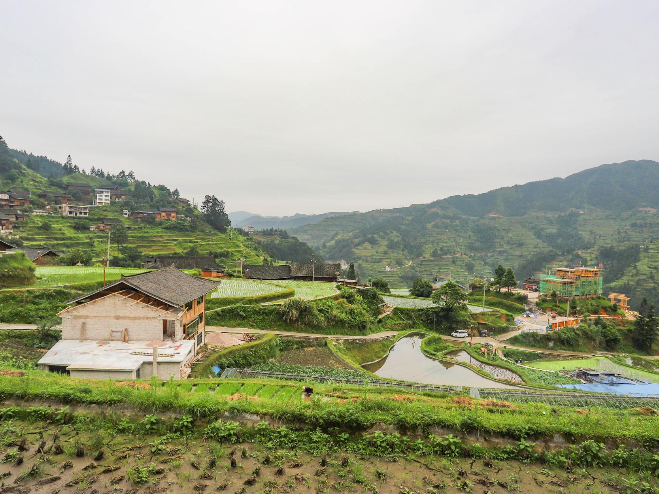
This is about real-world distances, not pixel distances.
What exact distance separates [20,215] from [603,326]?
91354 mm

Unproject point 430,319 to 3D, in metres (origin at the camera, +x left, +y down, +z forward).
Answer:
(-12.38, 8.85, 39.73)

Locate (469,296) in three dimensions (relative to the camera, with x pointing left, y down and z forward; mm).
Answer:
(-25197, 8953, 58450)

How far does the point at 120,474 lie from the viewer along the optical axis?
6.43 m

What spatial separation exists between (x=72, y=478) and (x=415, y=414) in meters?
7.13

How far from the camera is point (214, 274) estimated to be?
47675 millimetres

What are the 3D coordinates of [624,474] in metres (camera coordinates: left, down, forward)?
(-6.27, 4.83, 6.84)

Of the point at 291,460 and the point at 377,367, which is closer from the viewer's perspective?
the point at 291,460

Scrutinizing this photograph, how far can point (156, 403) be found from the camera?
8373 mm

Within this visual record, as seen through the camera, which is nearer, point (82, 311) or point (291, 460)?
point (291, 460)

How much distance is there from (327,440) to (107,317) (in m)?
13.8

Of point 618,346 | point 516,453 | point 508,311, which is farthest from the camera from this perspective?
point 508,311

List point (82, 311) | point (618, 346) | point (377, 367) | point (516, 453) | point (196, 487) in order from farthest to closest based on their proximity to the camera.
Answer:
point (618, 346), point (377, 367), point (82, 311), point (516, 453), point (196, 487)

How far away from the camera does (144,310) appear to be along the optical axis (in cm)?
1631

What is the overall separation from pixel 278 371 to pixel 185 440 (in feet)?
37.1

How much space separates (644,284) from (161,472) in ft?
344

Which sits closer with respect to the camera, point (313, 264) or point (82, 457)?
point (82, 457)

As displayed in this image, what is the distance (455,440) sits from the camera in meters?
7.46

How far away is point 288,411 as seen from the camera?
815 centimetres

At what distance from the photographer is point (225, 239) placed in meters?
75.5

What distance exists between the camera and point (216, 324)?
25484 mm

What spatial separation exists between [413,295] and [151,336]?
43.5 m

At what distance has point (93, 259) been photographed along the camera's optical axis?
156 feet
